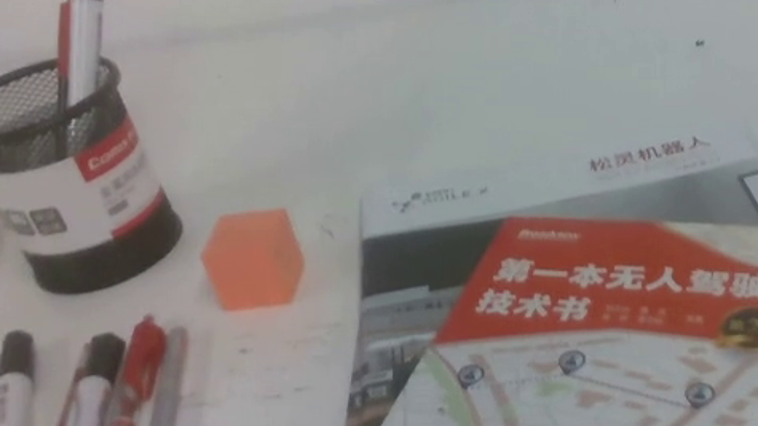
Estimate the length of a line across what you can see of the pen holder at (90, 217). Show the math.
True size ≈ 12.8 cm
Edge pixels: (27, 67), (115, 283)
Size in pixels = √((115 − 27)² + (283 − 67)²) = 233 px
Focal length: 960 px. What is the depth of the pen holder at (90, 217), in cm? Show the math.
Distance = focal length × true size ÷ size in pixels = 960 × 12.8 ÷ 233 = 52.7 cm
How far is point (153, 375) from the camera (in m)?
0.450
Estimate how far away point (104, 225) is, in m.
0.501
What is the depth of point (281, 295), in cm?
48.0
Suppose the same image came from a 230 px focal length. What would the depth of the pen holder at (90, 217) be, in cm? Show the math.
Distance = focal length × true size ÷ size in pixels = 230 × 12.8 ÷ 233 = 12.6 cm
